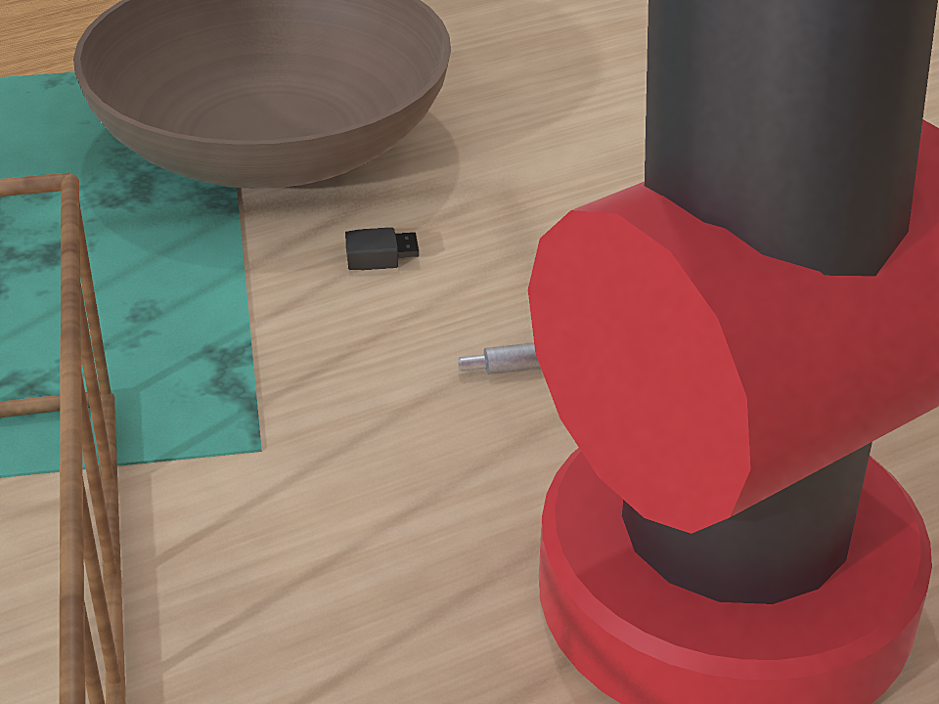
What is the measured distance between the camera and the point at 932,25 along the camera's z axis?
39.3 centimetres

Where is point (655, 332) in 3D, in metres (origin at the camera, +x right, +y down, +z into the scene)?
(0.048, -0.005, 0.421)

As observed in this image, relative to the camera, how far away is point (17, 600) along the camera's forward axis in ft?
1.737

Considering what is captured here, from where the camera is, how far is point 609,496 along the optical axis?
520 millimetres

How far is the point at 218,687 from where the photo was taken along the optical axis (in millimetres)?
502

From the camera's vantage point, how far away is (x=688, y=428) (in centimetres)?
42.4

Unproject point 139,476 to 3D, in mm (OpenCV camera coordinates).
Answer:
(-117, 44, 576)

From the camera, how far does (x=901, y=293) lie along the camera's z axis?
1.389 feet

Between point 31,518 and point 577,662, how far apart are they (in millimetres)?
196

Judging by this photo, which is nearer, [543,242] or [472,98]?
[543,242]

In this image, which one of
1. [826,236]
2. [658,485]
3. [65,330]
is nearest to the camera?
[826,236]

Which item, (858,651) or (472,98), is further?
(472,98)

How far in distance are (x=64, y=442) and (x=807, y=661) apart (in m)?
0.219

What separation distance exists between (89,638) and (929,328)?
0.233m

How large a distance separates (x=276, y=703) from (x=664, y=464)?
148 millimetres

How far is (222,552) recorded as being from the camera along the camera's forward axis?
0.547 meters

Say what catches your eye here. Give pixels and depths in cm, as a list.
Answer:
- plug [502,359]: 61.7 cm

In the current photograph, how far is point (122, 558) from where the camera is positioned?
545 millimetres
